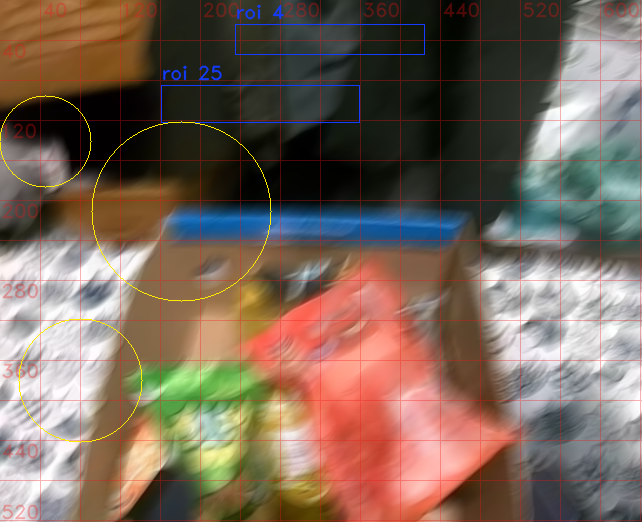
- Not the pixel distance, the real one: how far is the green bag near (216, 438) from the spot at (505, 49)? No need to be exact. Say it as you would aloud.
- Four hundred seventy-two millimetres.
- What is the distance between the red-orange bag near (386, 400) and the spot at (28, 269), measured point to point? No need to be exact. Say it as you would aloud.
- Four hundred thirty-five millimetres.
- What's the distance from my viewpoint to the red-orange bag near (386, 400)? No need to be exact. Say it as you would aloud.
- Two hundred twenty-seven millimetres.
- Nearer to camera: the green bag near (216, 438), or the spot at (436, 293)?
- The green bag near (216, 438).
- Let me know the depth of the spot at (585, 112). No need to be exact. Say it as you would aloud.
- Six hundred forty-two millimetres.
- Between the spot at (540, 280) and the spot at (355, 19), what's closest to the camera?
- The spot at (540, 280).
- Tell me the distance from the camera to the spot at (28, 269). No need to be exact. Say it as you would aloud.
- Four hundred sixty-four millimetres.
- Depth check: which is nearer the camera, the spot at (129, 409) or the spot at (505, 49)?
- The spot at (129, 409).
